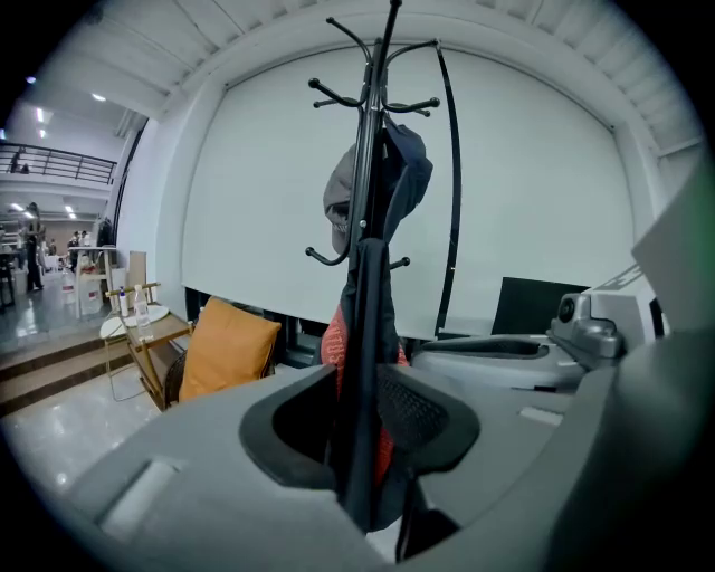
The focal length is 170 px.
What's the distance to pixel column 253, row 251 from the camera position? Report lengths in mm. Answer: Roughly 783 millimeters.
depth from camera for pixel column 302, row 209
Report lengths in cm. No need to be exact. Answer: Roughly 71 centimeters from the viewpoint.
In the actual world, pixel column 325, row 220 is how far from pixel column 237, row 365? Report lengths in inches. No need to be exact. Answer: My estimate is 26 inches.
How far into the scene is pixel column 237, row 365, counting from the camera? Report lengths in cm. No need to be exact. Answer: It's about 48 centimeters away.
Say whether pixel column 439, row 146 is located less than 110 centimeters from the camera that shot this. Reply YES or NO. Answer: YES
